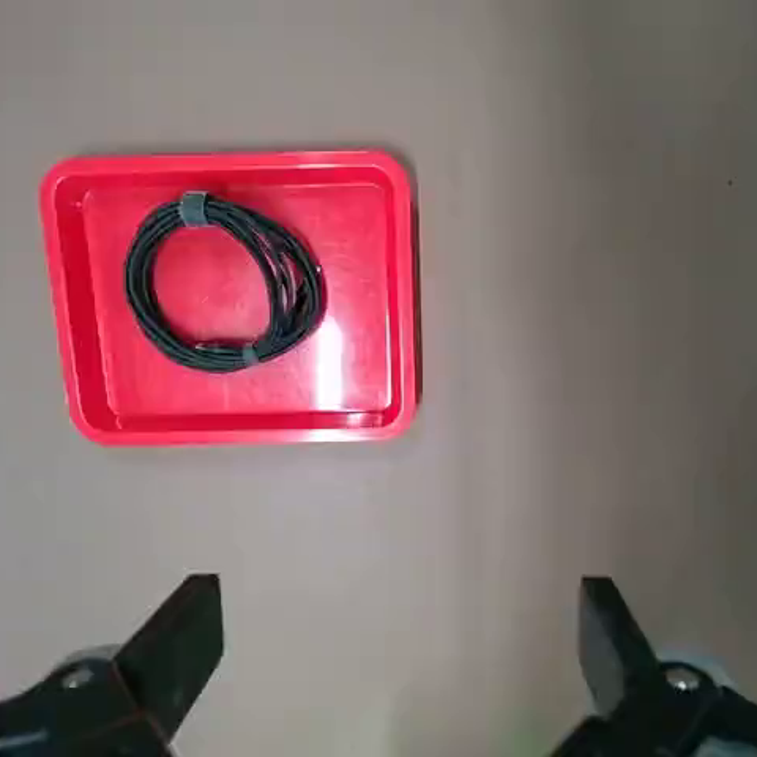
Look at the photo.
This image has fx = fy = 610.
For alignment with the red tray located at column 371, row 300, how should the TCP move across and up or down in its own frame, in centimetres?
left: 6.2 centimetres, then up: 7.8 centimetres
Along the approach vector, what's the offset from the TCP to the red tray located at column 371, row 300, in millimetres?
around 436 millimetres
